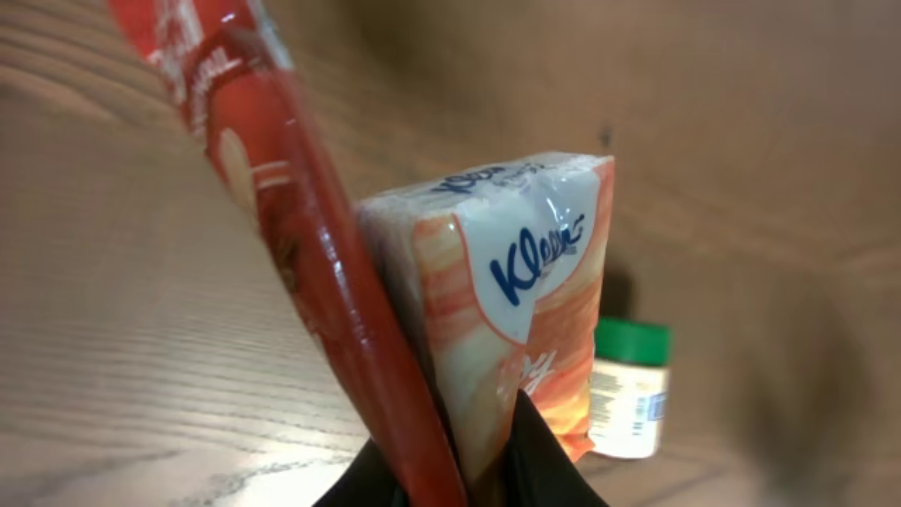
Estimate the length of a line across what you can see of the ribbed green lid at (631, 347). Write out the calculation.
Actual size ≈ 2.4 cm
Endpoints: (629, 362), (635, 323)
Size in pixels = √((635 - 629)² + (362 - 323)²) = 39 px
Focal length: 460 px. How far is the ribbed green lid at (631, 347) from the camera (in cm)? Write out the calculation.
Depth = focal length × actual size / size in pixels = 460 × 2.4 / 39 = 28.3 cm
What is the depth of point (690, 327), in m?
0.363
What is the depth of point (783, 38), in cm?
38.2
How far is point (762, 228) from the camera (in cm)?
38.2
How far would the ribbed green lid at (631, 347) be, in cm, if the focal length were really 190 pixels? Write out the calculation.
Depth = focal length × actual size / size in pixels = 190 × 2.4 / 39 = 11.7 cm
